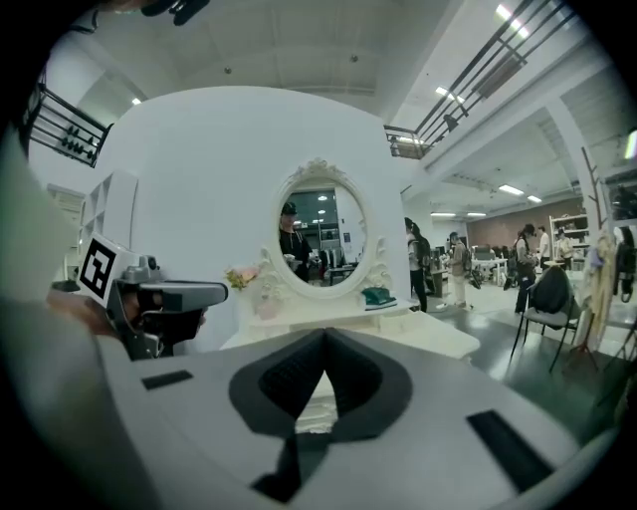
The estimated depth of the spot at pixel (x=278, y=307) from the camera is 0.703 m.
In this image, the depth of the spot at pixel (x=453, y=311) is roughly 2.231 m.
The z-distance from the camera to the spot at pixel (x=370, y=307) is 0.616 m.
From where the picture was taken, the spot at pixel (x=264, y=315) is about 0.619 m away.
